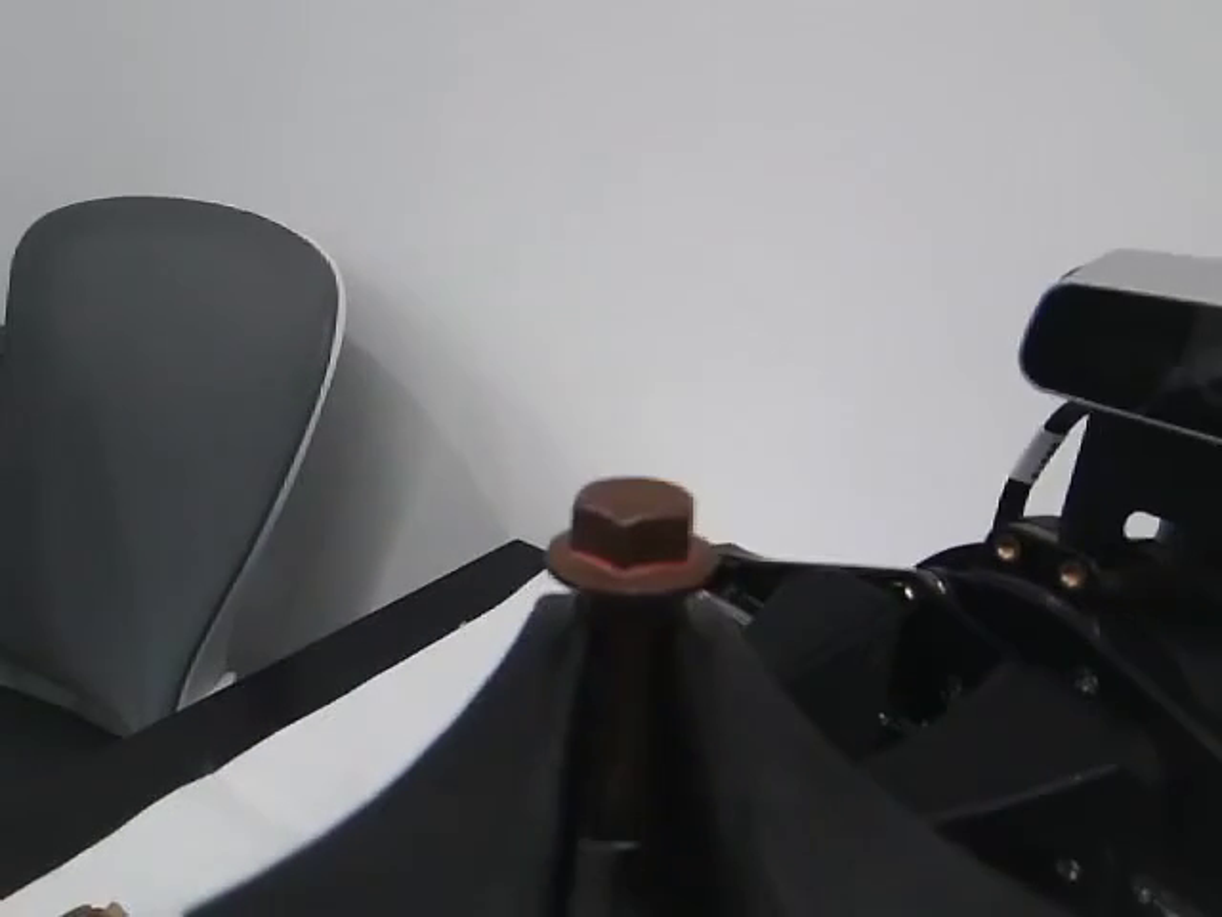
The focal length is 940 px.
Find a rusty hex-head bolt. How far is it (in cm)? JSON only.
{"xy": [631, 543], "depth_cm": 10.0}
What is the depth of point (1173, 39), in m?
0.588
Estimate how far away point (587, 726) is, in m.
0.106
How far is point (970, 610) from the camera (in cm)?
16.3
